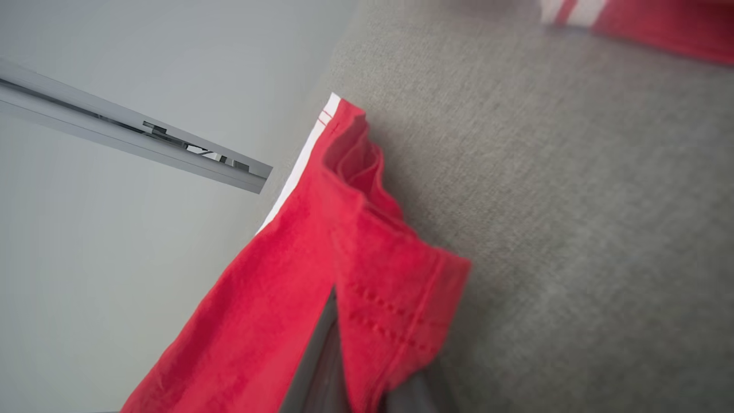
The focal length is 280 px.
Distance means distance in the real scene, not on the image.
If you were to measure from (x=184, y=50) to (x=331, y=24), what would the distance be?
0.250 metres

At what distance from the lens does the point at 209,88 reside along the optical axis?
19.47 inches

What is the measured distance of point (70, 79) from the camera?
1.356 feet

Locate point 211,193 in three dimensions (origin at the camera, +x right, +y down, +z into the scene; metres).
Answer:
(-0.331, -0.077, 0.601)

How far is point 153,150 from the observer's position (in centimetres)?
51.5

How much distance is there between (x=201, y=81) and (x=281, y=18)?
0.176 meters

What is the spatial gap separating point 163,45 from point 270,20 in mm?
175

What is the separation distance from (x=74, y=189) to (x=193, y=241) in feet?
0.747

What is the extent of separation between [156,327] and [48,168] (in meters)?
0.476

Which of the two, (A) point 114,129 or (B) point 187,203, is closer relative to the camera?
(A) point 114,129

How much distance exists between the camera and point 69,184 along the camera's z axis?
489 millimetres

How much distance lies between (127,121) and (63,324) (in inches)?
21.43

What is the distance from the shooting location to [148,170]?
0.530 meters

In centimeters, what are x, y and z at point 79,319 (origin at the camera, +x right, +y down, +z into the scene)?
(-69.0, 21.6, 65.1)

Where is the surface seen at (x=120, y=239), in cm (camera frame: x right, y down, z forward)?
(-51.7, 2.1, 58.2)

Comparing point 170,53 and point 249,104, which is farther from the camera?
point 249,104

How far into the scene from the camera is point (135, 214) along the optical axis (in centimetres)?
56.5

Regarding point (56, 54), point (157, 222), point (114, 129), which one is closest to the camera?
point (56, 54)

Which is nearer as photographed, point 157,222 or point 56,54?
point 56,54

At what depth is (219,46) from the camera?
463 millimetres

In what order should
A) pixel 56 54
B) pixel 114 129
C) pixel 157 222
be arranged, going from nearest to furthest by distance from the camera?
pixel 56 54, pixel 114 129, pixel 157 222

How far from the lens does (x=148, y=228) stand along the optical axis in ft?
1.944

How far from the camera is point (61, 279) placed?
0.579 meters
